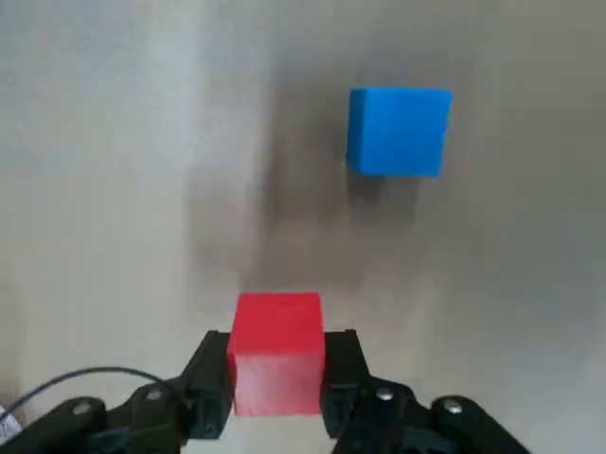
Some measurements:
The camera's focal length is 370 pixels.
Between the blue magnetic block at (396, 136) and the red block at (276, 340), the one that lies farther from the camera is the blue magnetic block.
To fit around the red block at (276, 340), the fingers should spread 3 centimetres.
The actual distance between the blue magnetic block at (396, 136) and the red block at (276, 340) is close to 9 centimetres.
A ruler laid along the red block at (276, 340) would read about 4 centimetres.
